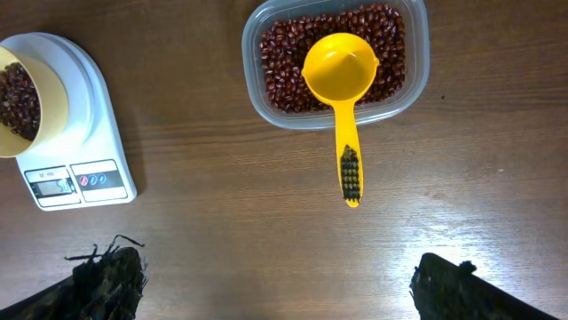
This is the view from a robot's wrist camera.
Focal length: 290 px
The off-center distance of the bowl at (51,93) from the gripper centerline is 24.9 cm to the left.
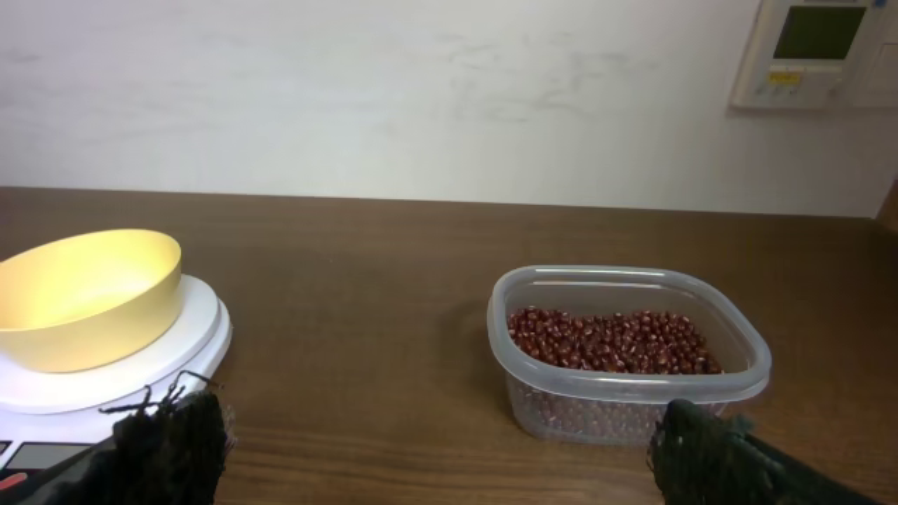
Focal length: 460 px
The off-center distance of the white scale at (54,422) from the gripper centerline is 23.2 cm to the left.
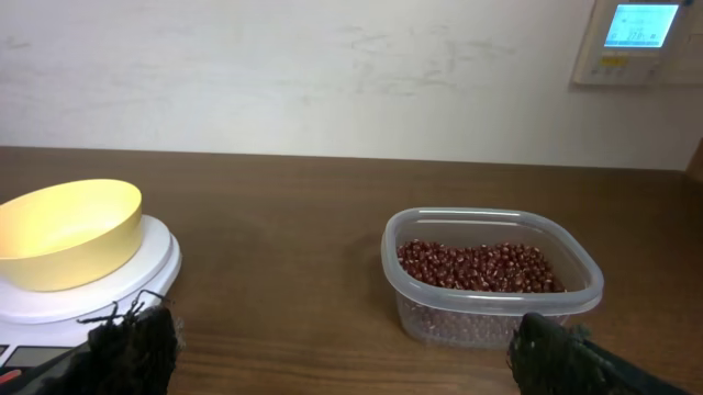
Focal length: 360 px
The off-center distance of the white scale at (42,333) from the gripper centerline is 23.2 cm to the left.
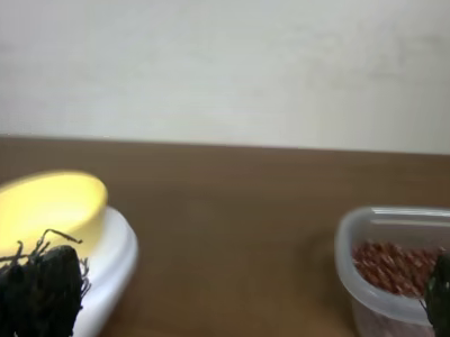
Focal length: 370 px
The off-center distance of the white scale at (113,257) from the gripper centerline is 13.7 cm to the left.
